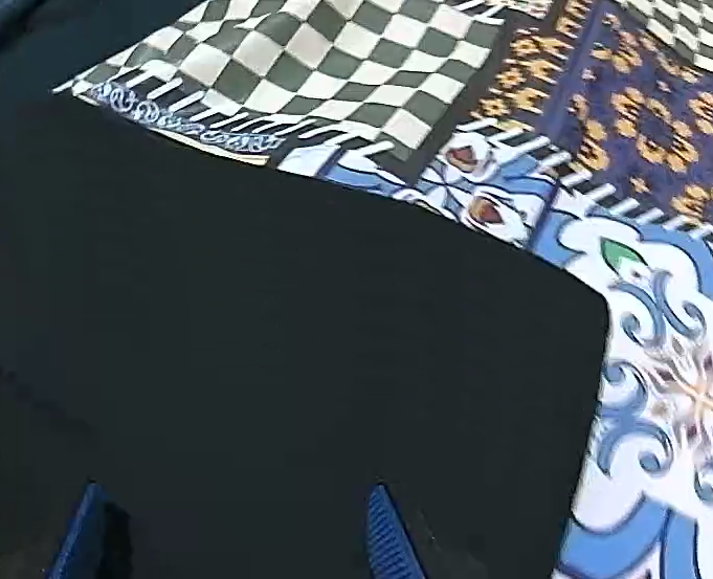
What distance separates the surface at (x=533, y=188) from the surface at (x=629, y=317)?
5.8cm.

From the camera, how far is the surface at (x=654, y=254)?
19.7cm.

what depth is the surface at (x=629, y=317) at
17.8cm.

